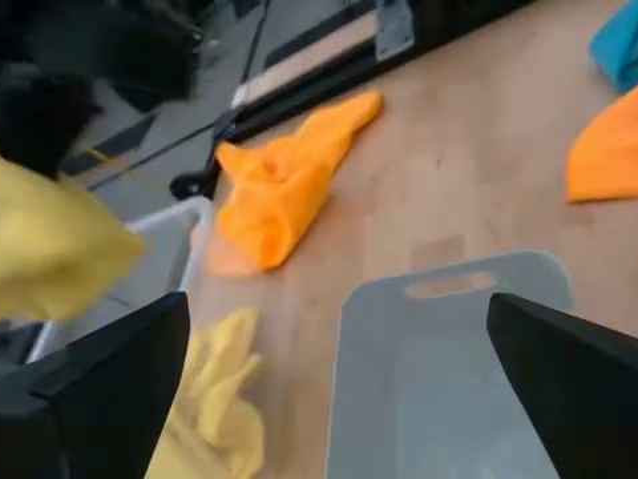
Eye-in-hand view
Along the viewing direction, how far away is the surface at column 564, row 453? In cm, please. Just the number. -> 8.3
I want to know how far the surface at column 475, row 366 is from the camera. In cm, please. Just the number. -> 31.2
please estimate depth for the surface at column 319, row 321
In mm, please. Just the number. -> 411
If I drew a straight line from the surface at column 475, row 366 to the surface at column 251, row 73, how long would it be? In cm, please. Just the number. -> 303.1
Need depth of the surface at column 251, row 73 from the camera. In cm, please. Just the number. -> 301.0
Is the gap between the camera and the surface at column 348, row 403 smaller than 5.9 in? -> Nope.
